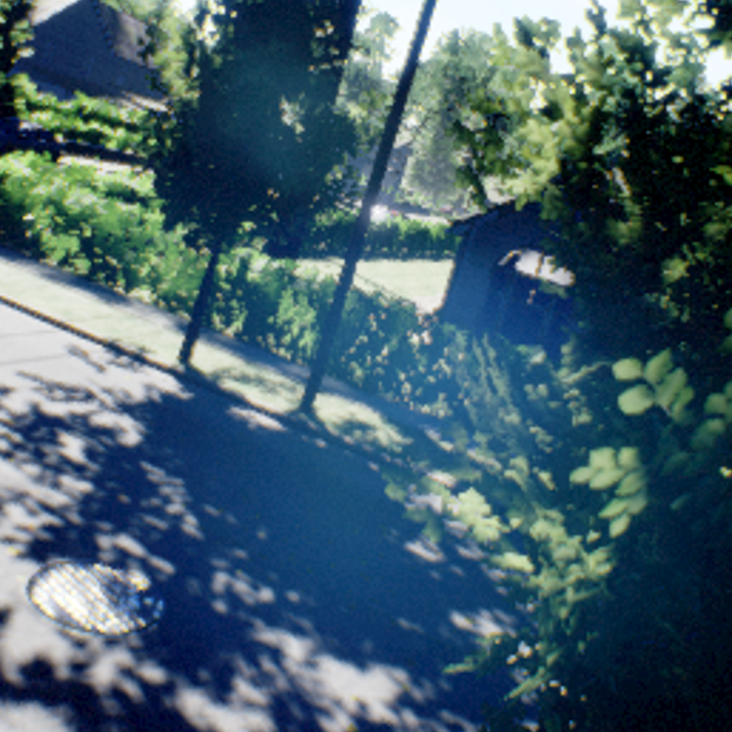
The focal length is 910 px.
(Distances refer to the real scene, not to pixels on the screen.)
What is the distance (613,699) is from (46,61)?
7708 centimetres

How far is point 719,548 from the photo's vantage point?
3001 mm

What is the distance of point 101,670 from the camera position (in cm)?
719

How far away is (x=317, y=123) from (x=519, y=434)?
11392 mm

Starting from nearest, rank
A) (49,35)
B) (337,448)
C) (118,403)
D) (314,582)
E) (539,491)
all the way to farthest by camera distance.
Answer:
(539,491) → (314,582) → (118,403) → (337,448) → (49,35)

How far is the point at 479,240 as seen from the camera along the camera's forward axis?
25524mm

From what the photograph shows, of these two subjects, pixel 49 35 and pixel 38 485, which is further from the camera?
pixel 49 35

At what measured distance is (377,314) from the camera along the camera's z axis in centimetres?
1701

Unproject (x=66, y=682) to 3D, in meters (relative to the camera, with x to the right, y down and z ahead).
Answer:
(-2.12, 2.18, 6.94)

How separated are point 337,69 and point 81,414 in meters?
11.4

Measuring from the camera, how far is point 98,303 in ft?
57.7

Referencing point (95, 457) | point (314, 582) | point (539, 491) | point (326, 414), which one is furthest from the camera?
point (326, 414)

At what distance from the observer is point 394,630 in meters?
9.18

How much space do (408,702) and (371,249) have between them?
3941 cm

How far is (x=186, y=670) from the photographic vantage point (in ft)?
24.7

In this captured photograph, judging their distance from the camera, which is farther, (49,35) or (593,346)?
(49,35)

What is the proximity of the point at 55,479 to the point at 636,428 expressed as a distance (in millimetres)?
7903

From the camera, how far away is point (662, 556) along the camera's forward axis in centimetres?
314

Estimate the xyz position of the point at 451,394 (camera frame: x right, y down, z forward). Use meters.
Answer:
(1.56, 0.40, 16.77)

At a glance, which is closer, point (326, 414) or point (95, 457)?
point (95, 457)

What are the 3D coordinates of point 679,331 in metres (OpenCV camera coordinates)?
(1.13, -0.14, 3.31)

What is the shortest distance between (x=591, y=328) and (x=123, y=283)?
17818 millimetres

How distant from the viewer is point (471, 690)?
28.2ft
